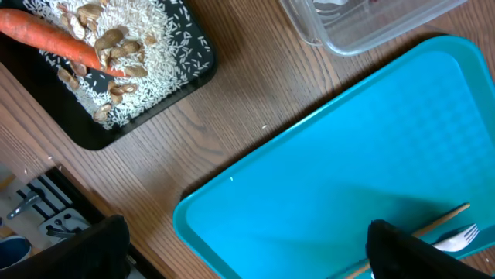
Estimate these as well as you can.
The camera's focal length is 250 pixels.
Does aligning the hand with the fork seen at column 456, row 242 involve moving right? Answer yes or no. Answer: yes
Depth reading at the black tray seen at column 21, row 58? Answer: 27.3cm
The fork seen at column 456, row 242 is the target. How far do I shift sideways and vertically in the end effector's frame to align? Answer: right 29.3cm, down 21.1cm
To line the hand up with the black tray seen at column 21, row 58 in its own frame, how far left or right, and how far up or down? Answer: left 24.9cm, up 3.3cm
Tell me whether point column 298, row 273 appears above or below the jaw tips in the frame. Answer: below
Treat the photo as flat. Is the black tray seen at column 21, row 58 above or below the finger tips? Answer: above
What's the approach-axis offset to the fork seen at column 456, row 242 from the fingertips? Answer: 18.1cm
